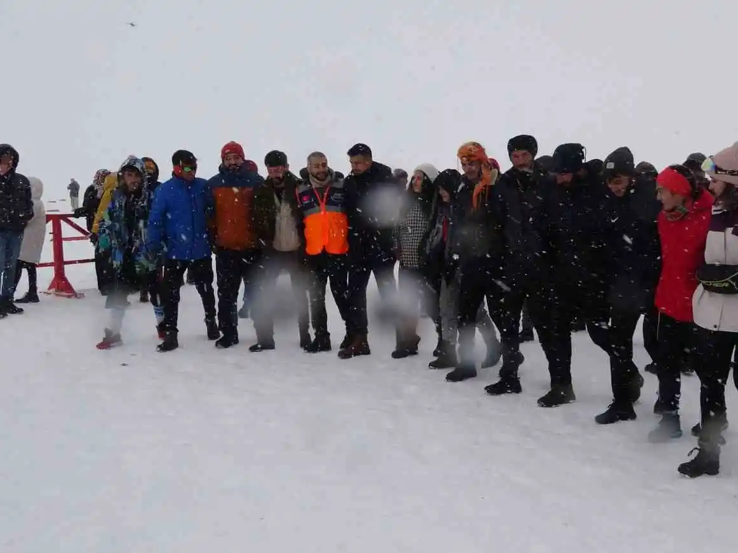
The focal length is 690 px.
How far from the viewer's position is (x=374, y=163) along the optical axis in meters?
6.61

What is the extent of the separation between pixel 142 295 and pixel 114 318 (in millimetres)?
2517

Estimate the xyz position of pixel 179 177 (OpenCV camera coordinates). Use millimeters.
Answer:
(-1847, -972, 6871)

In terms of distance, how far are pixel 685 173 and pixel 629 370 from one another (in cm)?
153

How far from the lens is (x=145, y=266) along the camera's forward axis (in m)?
7.08

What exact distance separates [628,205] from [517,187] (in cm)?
91

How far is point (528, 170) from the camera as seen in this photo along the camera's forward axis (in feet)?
17.0

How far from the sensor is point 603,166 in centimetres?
492

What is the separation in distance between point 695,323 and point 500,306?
1848 millimetres

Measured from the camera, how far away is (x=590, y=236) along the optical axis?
470cm

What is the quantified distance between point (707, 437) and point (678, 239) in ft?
3.83

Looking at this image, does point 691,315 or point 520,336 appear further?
point 520,336

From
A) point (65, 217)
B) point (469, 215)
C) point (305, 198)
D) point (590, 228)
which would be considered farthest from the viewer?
point (65, 217)

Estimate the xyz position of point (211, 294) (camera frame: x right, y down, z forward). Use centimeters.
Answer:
(-165, 19, 737)

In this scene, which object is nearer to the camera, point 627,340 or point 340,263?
point 627,340

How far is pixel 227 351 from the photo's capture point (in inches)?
277

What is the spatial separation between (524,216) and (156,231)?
370 cm

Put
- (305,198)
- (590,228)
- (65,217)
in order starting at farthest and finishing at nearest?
1. (65,217)
2. (305,198)
3. (590,228)

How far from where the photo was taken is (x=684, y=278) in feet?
12.9

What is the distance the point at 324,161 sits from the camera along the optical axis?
658cm

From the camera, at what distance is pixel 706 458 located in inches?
150

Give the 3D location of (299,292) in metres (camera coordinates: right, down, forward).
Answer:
(-0.71, 0.16, 7.09)

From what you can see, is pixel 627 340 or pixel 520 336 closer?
pixel 627 340
